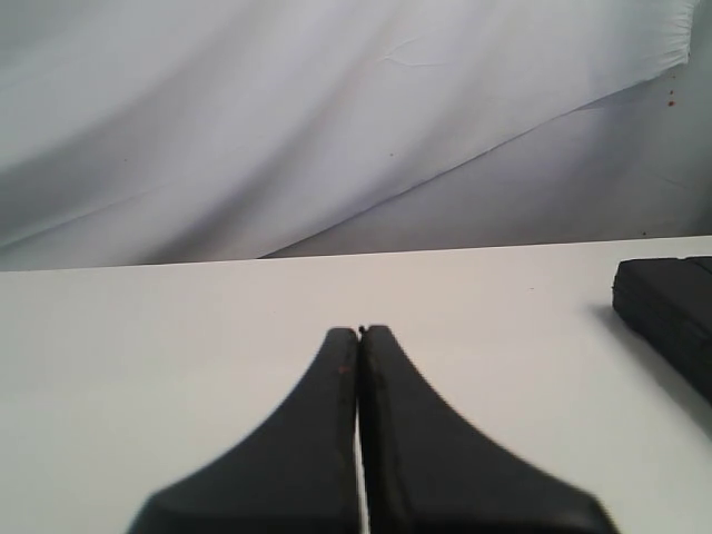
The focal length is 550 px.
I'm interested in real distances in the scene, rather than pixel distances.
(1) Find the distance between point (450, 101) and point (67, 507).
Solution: 797mm
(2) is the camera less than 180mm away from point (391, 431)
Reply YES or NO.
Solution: YES
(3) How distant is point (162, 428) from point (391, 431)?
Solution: 399mm
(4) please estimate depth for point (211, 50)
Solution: 853mm
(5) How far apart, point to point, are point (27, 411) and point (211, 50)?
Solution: 595mm
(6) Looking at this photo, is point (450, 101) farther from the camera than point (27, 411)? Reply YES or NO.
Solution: YES
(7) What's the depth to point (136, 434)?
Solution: 420mm
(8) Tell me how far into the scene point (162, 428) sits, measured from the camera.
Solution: 425mm
